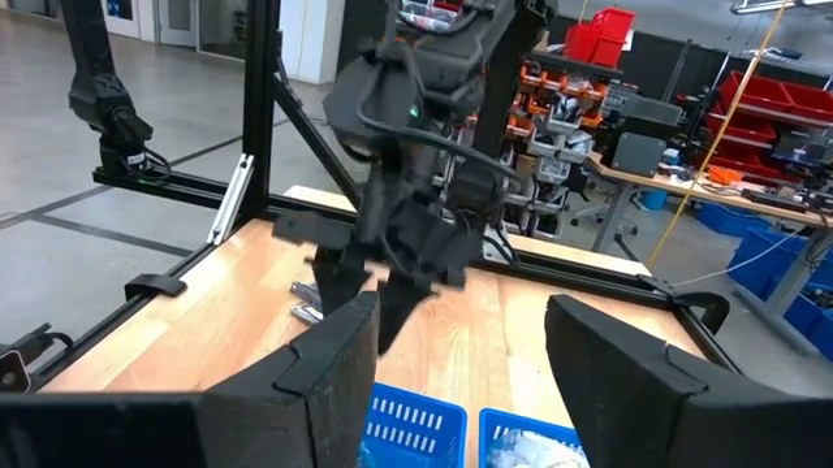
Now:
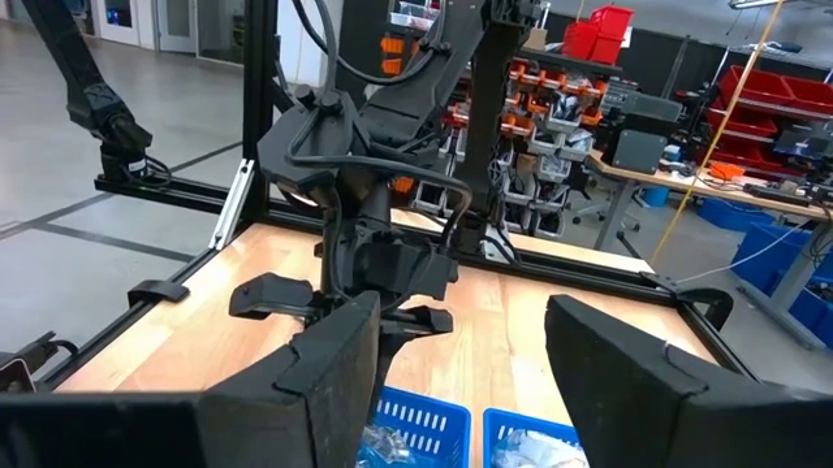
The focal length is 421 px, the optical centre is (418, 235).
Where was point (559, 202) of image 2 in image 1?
[557, 203]
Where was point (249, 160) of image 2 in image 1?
[248, 155]
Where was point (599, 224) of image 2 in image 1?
[597, 226]
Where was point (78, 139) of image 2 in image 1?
[75, 132]
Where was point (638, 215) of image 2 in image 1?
[636, 218]
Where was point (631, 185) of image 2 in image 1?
[630, 188]
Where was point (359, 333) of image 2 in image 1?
on the gripper
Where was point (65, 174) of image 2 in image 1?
[63, 166]
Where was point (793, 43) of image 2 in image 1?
[793, 50]
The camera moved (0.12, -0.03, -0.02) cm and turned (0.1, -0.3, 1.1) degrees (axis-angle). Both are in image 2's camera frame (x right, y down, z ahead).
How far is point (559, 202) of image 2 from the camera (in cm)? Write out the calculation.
In image 1: (557, 203)
Lens distortion: small
With the camera's turn undone = (557, 203) rotated by (-0.1, 0.3, -1.1) degrees = (559, 201)
Disparity in y = 201 - 202 = -1 px, too small to triangulate
Estimated depth ≈ 222.7 cm
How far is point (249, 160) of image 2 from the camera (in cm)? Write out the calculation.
In image 1: (248, 155)
Lens distortion: small
With the camera's turn undone = (248, 155) rotated by (-0.1, 0.3, -1.1) degrees = (249, 159)
Disparity in y = 159 - 160 = -1 px, too small to triangulate
Estimated depth ≈ 65.0 cm
